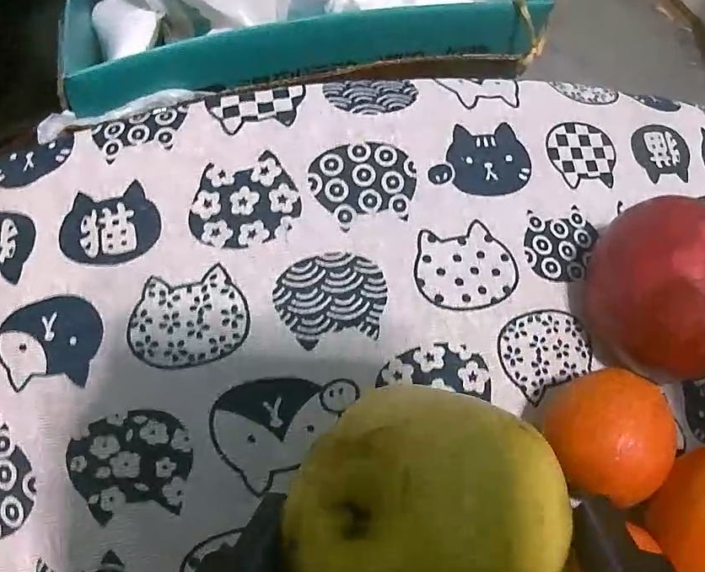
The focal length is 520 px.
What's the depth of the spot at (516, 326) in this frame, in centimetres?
18.7
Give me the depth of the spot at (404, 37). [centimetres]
32.3
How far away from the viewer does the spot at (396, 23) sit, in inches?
12.2
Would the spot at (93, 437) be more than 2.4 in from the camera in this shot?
Yes
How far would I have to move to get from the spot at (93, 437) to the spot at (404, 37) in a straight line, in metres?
0.301
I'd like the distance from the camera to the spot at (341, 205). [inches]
7.6
